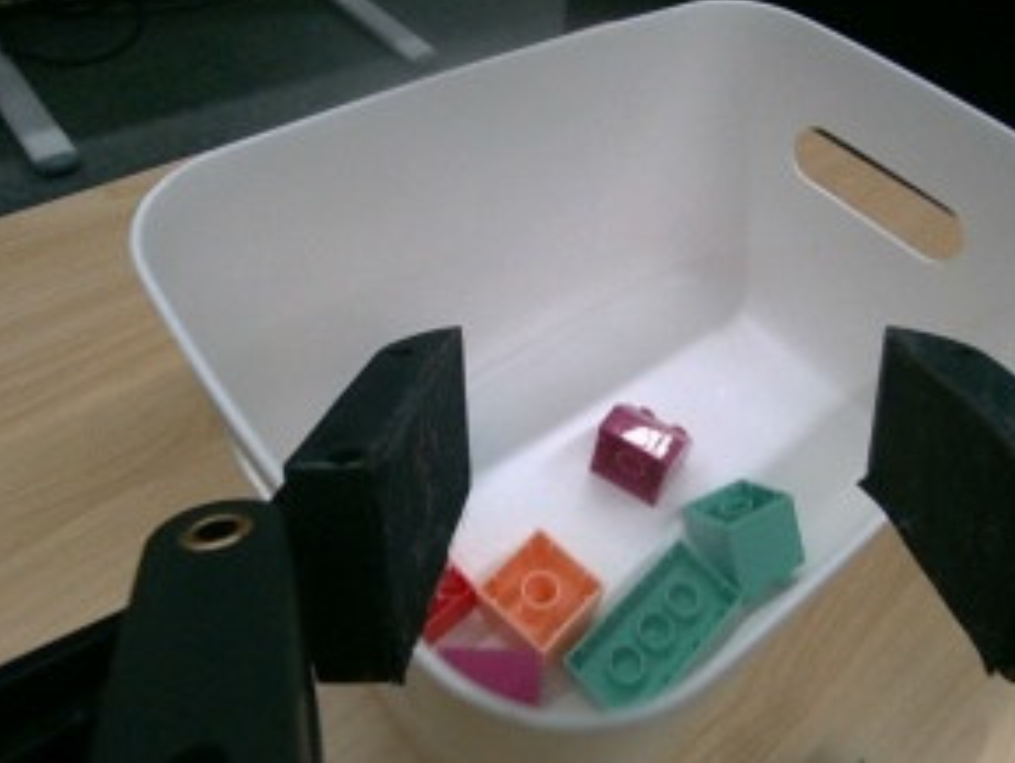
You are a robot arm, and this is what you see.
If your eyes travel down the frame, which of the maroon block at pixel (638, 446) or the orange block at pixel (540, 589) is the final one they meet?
the orange block

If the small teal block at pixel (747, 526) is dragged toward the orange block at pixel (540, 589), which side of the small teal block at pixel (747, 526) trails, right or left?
right

